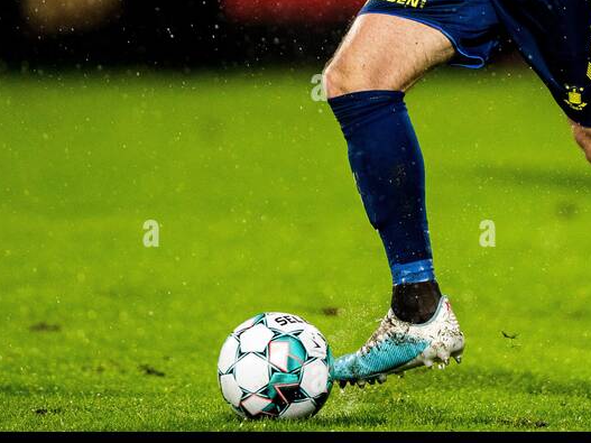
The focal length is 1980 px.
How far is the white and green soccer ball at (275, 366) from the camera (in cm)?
416.4
